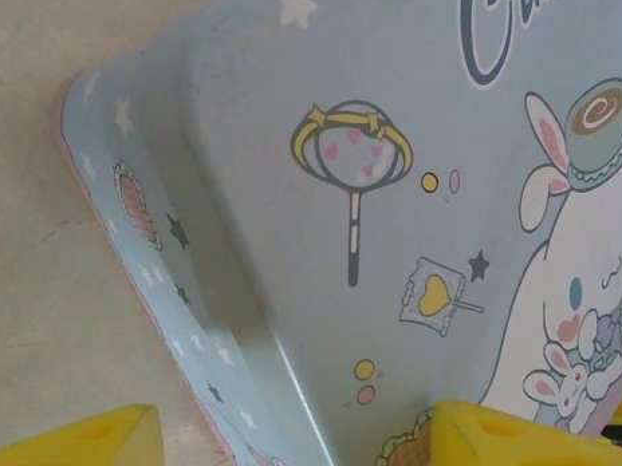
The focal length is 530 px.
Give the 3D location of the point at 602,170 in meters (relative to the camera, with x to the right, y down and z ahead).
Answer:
(0.065, -0.014, 0.119)

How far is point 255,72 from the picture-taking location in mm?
64

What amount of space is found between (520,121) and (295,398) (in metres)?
0.06

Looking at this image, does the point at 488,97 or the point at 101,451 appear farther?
the point at 488,97

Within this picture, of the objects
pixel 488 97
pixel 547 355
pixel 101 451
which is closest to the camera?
pixel 101 451

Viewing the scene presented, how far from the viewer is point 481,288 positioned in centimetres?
9.5

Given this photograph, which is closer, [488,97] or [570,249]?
[488,97]

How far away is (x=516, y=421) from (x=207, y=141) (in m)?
0.06

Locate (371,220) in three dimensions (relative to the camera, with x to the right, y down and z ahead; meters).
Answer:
(0.009, -0.002, 0.078)

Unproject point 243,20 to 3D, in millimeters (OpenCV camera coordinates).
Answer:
(-8, -25, 62)

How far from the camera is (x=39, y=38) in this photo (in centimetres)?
11.1

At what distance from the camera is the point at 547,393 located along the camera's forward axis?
0.11 meters

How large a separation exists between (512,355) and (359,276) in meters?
0.04

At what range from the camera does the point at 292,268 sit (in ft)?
0.23

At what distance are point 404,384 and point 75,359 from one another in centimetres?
8.1

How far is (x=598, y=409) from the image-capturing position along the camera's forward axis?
0.432 ft

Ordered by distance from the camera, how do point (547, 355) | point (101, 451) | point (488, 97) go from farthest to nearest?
point (547, 355), point (488, 97), point (101, 451)

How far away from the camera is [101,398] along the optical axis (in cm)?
12.9

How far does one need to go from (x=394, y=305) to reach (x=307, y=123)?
0.106 feet

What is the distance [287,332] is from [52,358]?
7.7cm

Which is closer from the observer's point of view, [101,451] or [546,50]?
[101,451]

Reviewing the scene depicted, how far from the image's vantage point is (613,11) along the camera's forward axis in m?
0.11

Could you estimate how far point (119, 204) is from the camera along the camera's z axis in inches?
3.99
